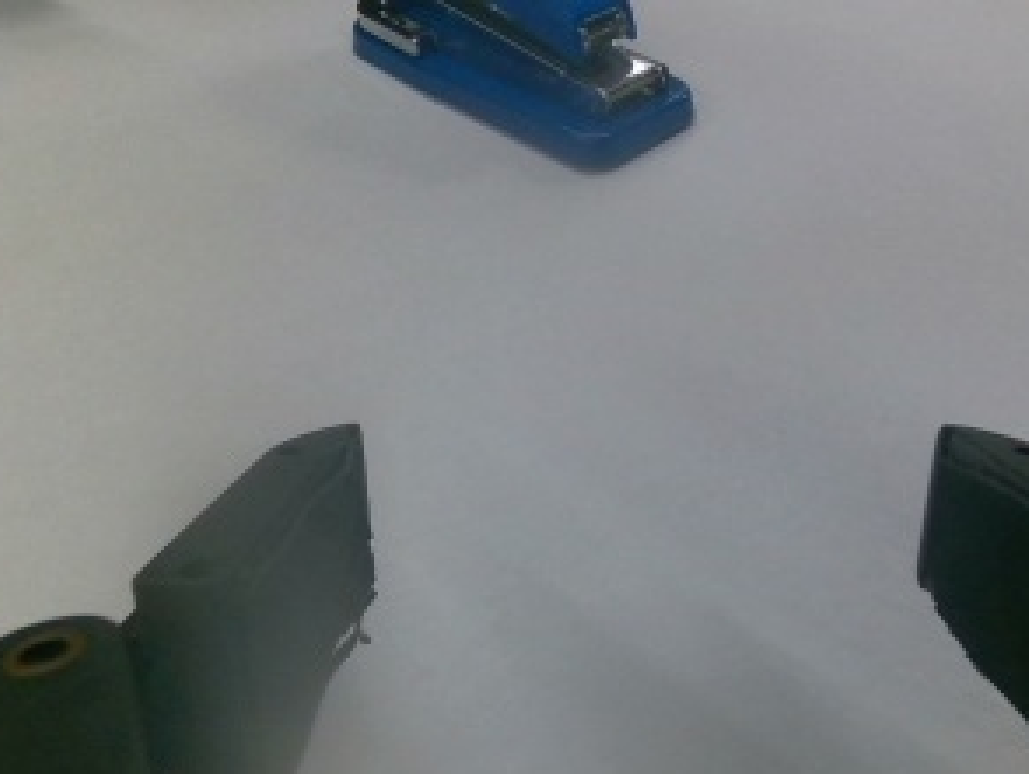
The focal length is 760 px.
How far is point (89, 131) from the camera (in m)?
0.254
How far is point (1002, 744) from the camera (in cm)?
12.1
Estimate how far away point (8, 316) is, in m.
0.196
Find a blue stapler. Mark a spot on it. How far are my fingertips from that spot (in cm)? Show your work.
Where the fingertips would meet: at (636, 478), depth ≈ 11.2 cm
Blue stapler: at (530, 61), depth ≈ 23.5 cm
Ahead = object depth − fingertip depth = 23.5 − 11.2 = 12.3 cm
Right of the fingertips ≈ -2.3 cm
Down from the fingertips ≈ -12.0 cm
Total distance = √(ahead² + right² + down²) = √(12.3² + (-2.3)² + (-12.0)²) = 17.3 cm
